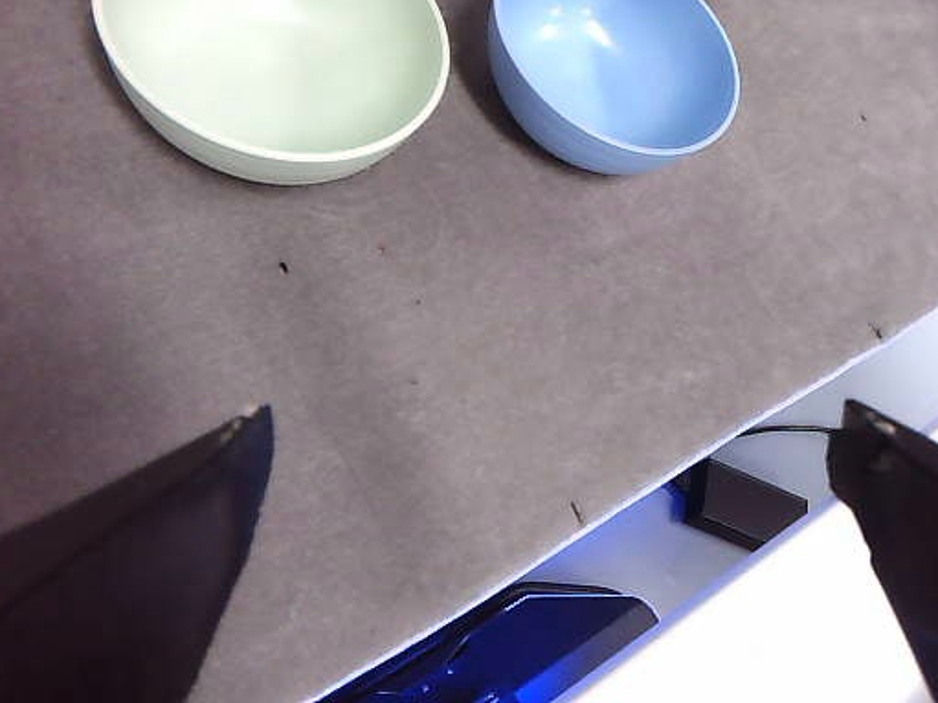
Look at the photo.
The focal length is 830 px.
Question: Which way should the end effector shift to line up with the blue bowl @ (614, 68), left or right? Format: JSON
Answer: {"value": "right"}

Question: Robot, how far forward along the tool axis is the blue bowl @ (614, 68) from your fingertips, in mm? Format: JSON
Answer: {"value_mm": 370}

